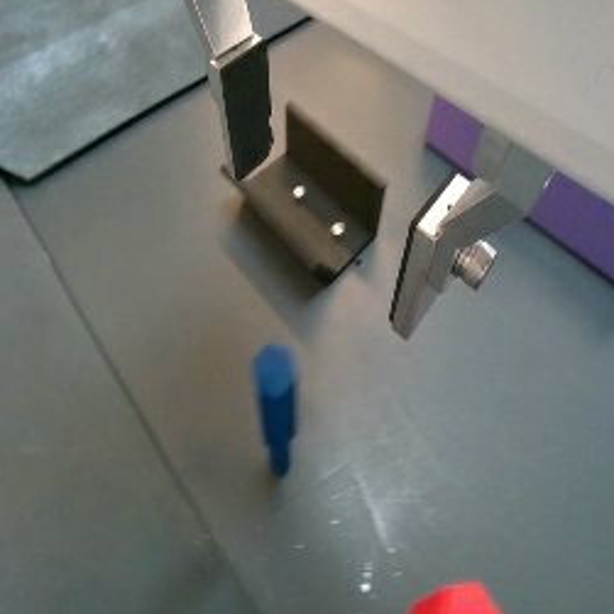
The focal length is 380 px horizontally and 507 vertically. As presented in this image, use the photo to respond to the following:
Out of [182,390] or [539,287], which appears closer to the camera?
[182,390]

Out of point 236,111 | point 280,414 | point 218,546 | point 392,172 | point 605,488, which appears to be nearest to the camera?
point 236,111

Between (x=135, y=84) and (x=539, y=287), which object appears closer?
(x=539, y=287)

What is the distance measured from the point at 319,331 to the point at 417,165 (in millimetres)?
190

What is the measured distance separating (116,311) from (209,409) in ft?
0.353

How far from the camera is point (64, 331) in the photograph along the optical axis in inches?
10.93

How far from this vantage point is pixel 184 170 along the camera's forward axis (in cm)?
39.1

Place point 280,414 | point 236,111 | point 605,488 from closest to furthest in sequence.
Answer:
point 236,111, point 280,414, point 605,488

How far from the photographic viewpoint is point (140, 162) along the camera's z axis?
1.294 feet

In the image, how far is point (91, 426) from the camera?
237mm

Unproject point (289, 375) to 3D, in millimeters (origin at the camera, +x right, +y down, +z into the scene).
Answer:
(-8, 24, 181)

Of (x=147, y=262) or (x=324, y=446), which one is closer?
(x=324, y=446)

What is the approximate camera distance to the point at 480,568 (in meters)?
0.238

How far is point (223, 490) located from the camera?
25.4cm

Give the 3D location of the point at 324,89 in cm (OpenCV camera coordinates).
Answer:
(2.1, -19.8, 46.1)

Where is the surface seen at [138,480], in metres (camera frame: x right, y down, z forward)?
(-0.103, 0.080, 0.230)

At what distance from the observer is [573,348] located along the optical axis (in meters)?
0.311

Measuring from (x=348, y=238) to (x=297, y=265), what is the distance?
1.98 inches

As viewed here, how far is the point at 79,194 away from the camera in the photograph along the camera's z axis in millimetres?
373

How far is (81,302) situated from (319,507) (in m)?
0.232

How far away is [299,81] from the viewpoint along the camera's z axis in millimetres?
467

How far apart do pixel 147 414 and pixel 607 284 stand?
396mm

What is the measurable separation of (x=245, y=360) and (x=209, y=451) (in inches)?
2.29
